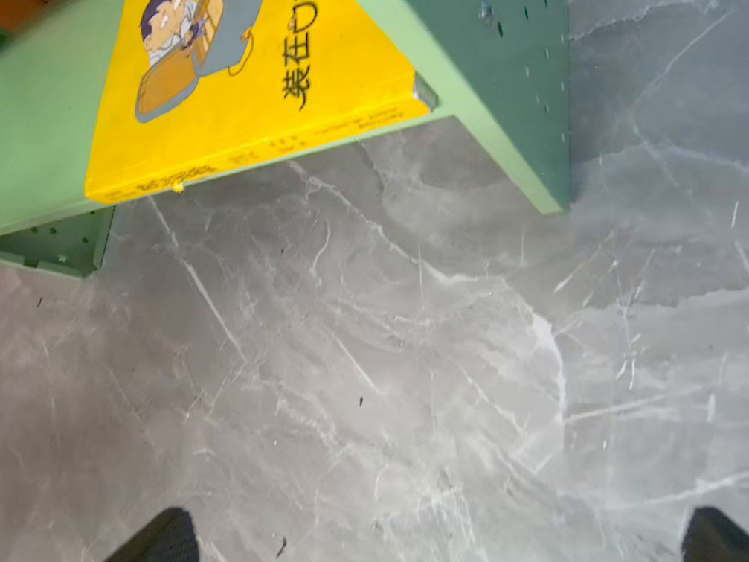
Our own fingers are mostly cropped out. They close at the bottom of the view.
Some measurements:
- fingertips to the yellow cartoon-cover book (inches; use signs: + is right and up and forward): [-3.0, +2.1, +6.4]
